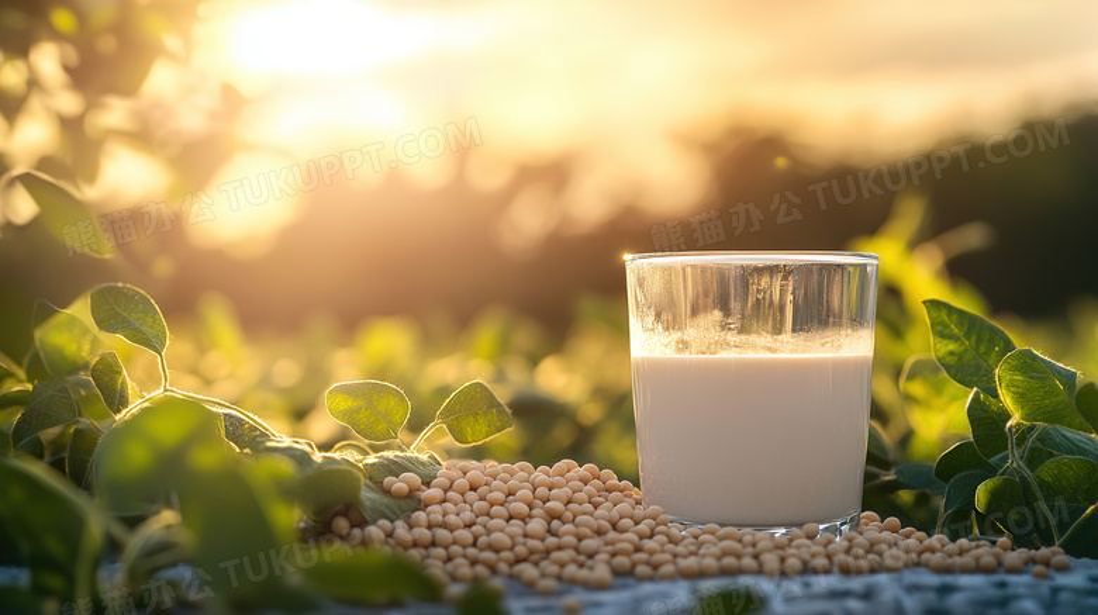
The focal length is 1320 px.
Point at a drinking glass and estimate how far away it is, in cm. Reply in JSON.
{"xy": [752, 384], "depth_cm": 46.3}
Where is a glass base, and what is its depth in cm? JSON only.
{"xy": [787, 529], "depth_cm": 46.0}
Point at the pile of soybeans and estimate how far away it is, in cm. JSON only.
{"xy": [628, 532], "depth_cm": 43.4}
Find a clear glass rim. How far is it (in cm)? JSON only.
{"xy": [755, 256], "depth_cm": 46.7}
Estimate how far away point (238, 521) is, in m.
0.30
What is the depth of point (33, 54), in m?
0.48
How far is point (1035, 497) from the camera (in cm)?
42.4
